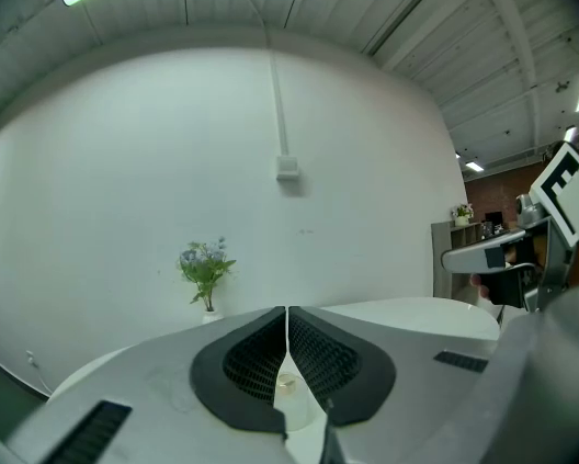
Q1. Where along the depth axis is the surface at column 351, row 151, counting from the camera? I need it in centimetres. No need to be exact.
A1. 72 cm

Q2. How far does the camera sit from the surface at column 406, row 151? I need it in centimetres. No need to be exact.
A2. 84 cm

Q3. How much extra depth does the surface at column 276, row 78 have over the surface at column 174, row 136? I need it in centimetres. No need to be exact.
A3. 12 cm

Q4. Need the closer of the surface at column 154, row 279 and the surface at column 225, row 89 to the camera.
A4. the surface at column 154, row 279

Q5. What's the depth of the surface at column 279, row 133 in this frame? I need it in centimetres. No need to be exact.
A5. 62 cm

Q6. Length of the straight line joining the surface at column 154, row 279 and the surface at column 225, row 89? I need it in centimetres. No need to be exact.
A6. 84 cm

